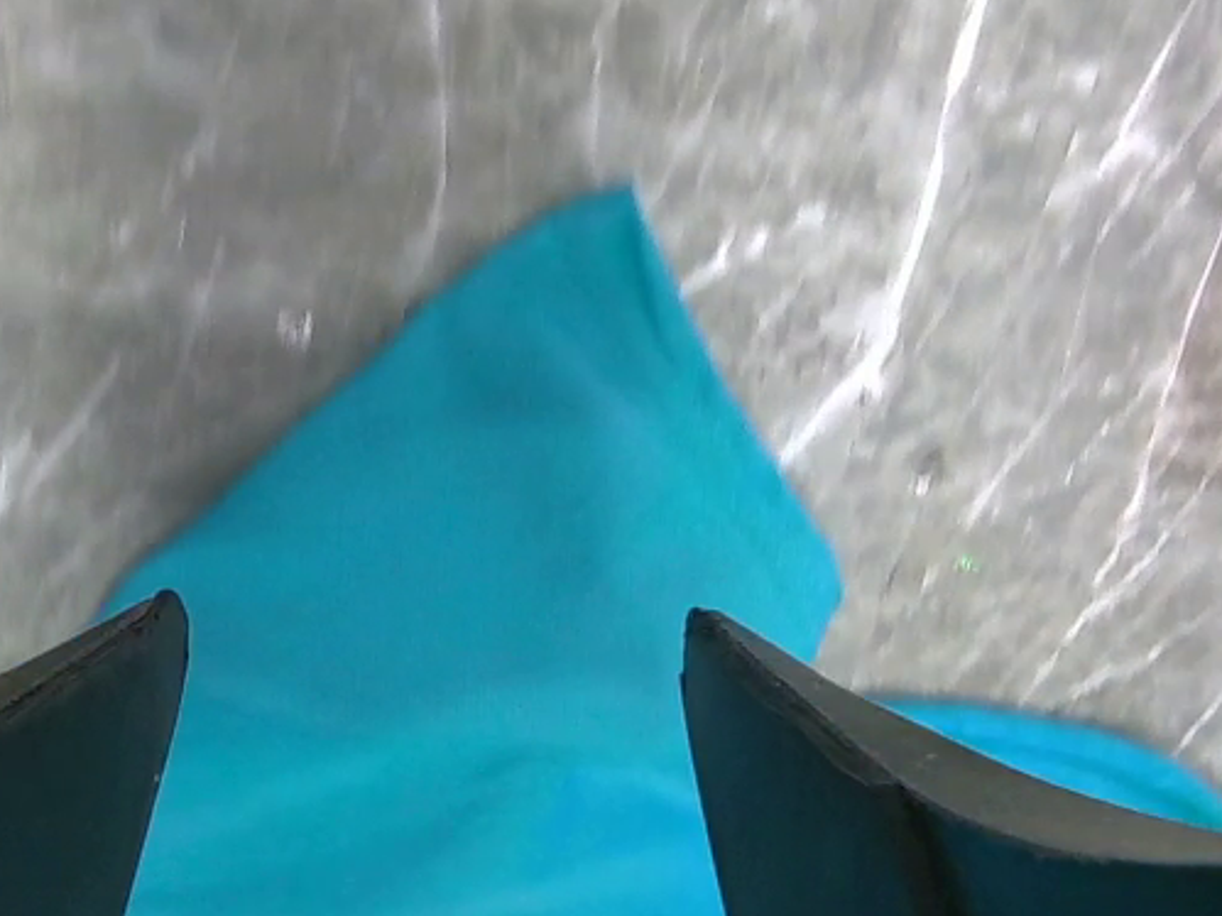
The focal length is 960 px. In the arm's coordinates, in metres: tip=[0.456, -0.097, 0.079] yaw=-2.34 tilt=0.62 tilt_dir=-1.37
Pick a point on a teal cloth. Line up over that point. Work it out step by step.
Teal cloth: at (427, 865)
Where the gripper would land: (335, 491)
Error right in the picture ≈ 0.019 m
Error up in the picture ≈ -0.106 m
Picture right, in the arm's axes = (cos(yaw), sin(yaw)) = (cos(-2.34), sin(-2.34)) = (-0.696, -0.718)
Picture up, in the arm's axes = (-sin(yaw), cos(yaw)) = (0.718, -0.696)
Move = error right · picture right + error up · picture up = 0.019 · (-0.696, -0.718) + (-0.106) · (0.718, -0.696) = (-0.089, 0.060) m
Goal = tip + move = (0.456, -0.097) + (-0.089, 0.060) = (0.367, -0.037) m
Distance to move = √((-0.089)² + 0.060²) = 0.107 m
Lined up before moving (within 0.02 m)? 0.107 ≥ 0.02, so no
